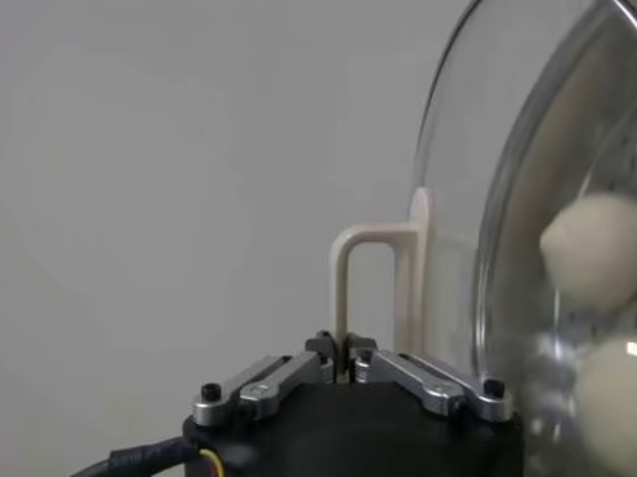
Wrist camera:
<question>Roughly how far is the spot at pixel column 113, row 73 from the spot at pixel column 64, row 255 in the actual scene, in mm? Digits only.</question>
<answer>235</answer>
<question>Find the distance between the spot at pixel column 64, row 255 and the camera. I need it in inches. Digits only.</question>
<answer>21.1</answer>
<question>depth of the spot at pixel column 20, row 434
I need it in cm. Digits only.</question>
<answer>56.1</answer>
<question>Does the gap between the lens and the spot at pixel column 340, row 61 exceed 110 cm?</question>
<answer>No</answer>
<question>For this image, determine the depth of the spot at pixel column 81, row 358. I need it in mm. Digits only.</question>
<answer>551</answer>
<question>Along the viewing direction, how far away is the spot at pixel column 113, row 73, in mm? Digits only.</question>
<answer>512</answer>
